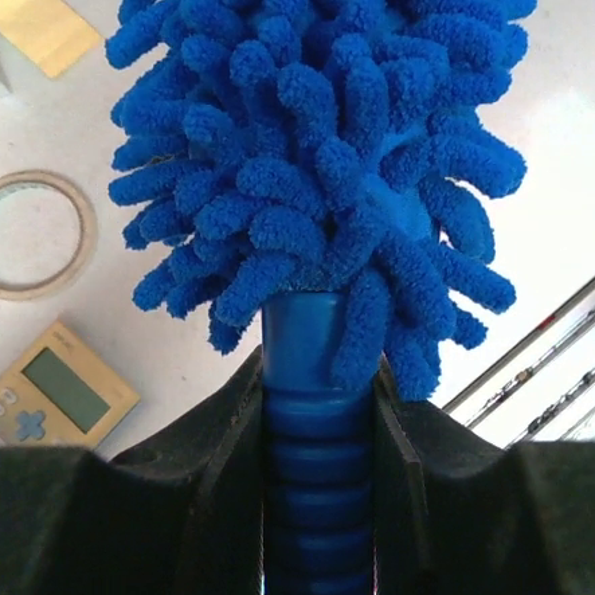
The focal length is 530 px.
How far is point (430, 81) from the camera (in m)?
0.095
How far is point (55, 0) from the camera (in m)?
0.396
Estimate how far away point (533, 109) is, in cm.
39.9
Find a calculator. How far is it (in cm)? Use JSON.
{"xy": [59, 396], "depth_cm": 33.4}
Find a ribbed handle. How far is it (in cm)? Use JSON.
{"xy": [318, 537], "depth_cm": 10.5}
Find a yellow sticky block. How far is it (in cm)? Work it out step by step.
Position in the image: (23, 10)
Opposite edges: (18, 47), (62, 0)
Size in the image = √((62 − 18)² + (47 − 0)²) = 64 px
True size ≈ 5.0 cm
Distance = focal length × true size ÷ size in the image = 530 × 5.0 ÷ 64 = 41.4 cm
